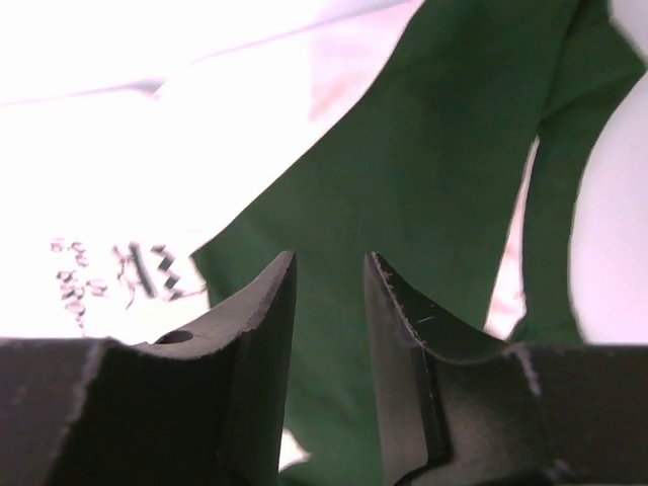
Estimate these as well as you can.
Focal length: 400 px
**Question:** Could you tell me how far apart the green fabric located at (435,152) and the spot at pixel (312,128) really are?
**Answer:** ~85 mm

**Question:** Could you tell me how far apart the spot at pixel (587,56) and the spot at pixel (530,194) really are?
**Answer:** Approximately 77 mm.

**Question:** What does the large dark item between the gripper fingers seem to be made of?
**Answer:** Fabric

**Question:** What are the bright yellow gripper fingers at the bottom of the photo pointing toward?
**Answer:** The gripper fingers are black, not yellow.

**Question:** depth of the green fabric located at (435,152)
**Answer:** The depth is 233 mm.

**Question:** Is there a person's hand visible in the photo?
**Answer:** No, there isn't.

